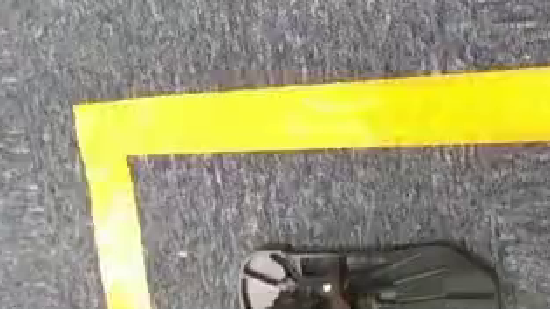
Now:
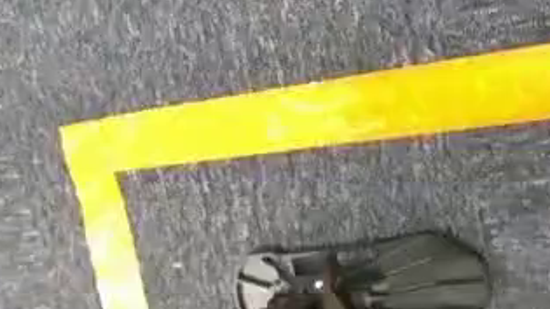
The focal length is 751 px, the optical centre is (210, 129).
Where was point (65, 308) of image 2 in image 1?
[65, 286]
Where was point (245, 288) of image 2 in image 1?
[250, 284]
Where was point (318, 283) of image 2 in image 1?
[326, 286]
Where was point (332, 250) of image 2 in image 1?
[342, 253]
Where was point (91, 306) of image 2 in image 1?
[92, 287]
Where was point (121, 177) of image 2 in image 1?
[132, 161]
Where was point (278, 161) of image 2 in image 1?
[294, 159]
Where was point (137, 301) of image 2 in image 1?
[138, 286]
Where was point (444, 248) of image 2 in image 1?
[456, 261]
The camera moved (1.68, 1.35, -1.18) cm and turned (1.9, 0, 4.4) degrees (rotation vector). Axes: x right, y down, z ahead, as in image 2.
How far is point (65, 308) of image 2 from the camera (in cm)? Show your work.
Match in image 1: (65, 286)
Lens distortion: small
Corrected for the turn = (65, 286) rotated by (-1.9, 0, -4.4) degrees = (77, 323)
Shift in y = 323 − 308 = 15 px
Pixels from centre = 323 − 129 = 194 px
Depth = (focal length × move down − pixels from centre × move ahead) ÷ shift = (751 × 1.35 − 194 × (-1.18)) ÷ 15 = (1013.85 − (-228.92)) ÷ 15 = 1242.77 ÷ 15 = 82.9 cm
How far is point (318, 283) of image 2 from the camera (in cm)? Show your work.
Match in image 1: (326, 286)
Lens distortion: small
Corrected for the turn = (326, 286) rotated by (-1.9, 0, -4.4) degrees = (340, 303)
Shift in x = 340 − 318 = 22 px
Pixels from centre = 340 − 210 = 130 px
Depth = (focal length × move right − pixels from centre × move ahead) ÷ shift = (751 × 1.68 − 130 × (-1.18)) ÷ 22 = (1261.68 − (-153.4)) ÷ 22 = 1415.08 ÷ 22 = 64.3 cm
